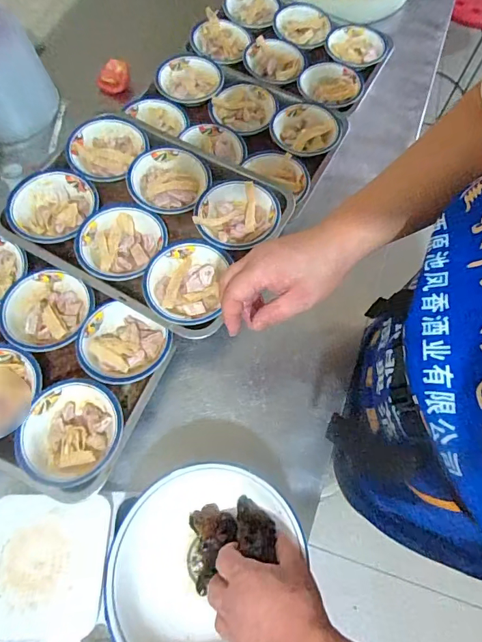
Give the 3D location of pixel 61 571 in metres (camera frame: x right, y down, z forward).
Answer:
(-0.199, 0.278, 0.497)

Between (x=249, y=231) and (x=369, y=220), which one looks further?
(x=249, y=231)

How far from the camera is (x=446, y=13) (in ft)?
3.141

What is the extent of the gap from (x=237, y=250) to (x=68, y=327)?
27.0 centimetres

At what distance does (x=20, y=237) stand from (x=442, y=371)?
57.5 cm

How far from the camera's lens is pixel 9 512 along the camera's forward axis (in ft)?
1.704

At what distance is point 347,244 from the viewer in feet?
1.255

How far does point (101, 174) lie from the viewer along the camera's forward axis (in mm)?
671

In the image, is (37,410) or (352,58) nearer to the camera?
(37,410)

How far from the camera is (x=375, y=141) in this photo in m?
0.766

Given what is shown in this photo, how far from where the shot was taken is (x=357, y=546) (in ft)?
3.951

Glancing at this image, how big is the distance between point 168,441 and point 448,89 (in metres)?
1.848

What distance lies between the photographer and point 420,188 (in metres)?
0.372

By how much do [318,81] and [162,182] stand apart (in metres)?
0.399

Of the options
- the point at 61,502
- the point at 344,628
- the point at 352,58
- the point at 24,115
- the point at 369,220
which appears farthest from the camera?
the point at 344,628

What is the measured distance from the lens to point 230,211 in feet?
2.114

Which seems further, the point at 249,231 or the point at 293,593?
the point at 249,231

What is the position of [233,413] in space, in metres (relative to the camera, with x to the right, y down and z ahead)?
(-0.009, 0.129, 0.603)

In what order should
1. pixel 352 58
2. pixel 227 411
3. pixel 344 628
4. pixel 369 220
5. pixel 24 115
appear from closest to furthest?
pixel 369 220, pixel 227 411, pixel 24 115, pixel 352 58, pixel 344 628

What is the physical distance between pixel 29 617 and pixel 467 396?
51.0 centimetres

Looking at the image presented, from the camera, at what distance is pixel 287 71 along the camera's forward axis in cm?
80.0

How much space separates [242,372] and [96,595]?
1.010ft

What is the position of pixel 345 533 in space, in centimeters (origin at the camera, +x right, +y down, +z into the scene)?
(30.0, 60.5, 123.5)
